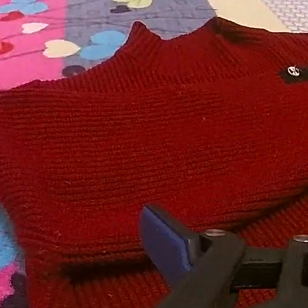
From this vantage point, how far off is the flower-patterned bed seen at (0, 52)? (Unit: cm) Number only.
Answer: 43.2
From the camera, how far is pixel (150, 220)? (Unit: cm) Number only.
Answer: 13.6
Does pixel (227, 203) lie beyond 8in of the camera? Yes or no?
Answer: yes
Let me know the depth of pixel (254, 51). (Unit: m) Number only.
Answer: 0.427
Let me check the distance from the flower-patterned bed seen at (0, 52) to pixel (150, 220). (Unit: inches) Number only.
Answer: 14.6
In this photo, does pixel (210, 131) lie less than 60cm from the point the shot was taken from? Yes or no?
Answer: yes
